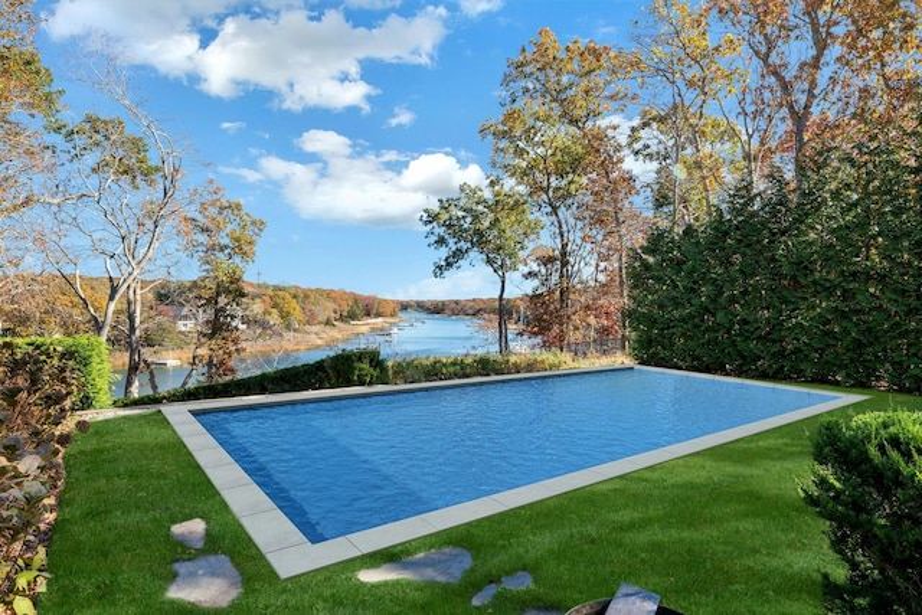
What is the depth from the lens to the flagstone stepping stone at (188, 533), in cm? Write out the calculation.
Edges: (169, 533), (206, 533)
Physical size parallel to the image plane ~ 29.4 cm
Size in pixels = 206 - 169 = 37 px
Focal length ~ 500 px
Distance = focal length * physical size / size in pixels = 500 * 29.4 / 37 = 397.3 cm
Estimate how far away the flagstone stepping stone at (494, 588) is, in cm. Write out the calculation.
Edges: (471, 600), (531, 576)
Physical size parallel to the image plane ~ 41.7 cm
Size in pixels = sqrt((531 - 471)**2 + (600 - 576)**2) = 65 px
Distance = focal length * physical size / size in pixels = 500 * 41.7 / 65 = 320.8 cm
